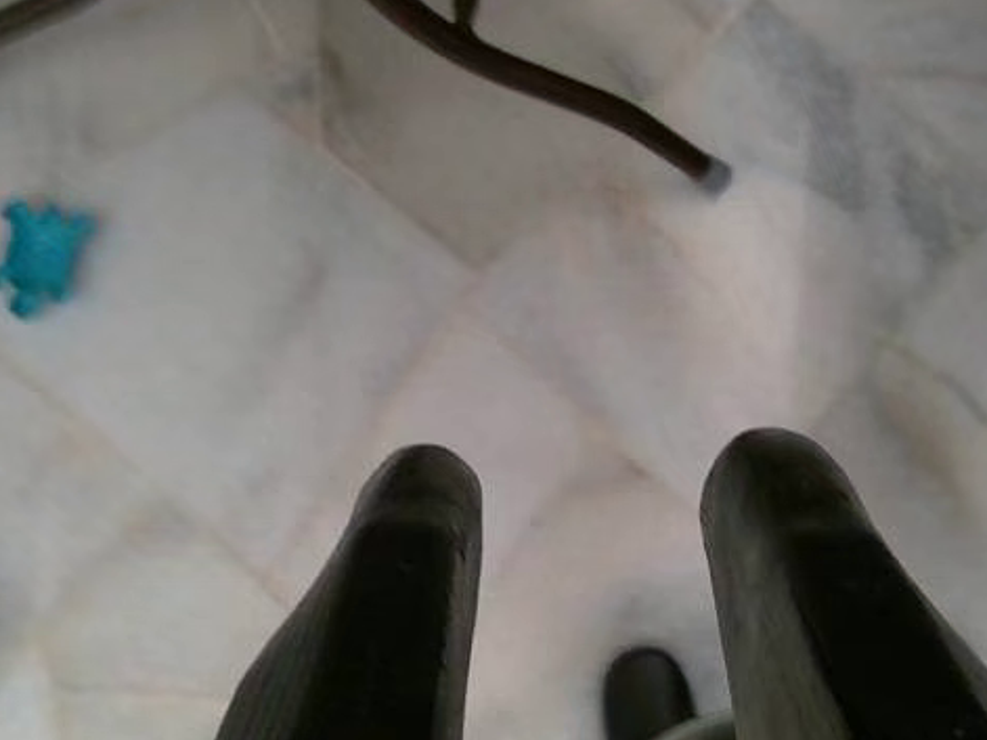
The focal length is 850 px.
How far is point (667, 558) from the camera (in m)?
0.642
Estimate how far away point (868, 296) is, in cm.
66.1
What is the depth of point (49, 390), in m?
0.659
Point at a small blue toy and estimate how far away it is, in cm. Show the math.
Location: (49, 237)
Edges: (18, 315), (52, 204)
Span in the image = sqrt((52 - 18)^2 + (315 - 204)^2) = 116 px
Physical span ≈ 9.0 cm
Depth = focal length * physical span / span in the image = 850 * 9.0 / 116 = 65.9 cm
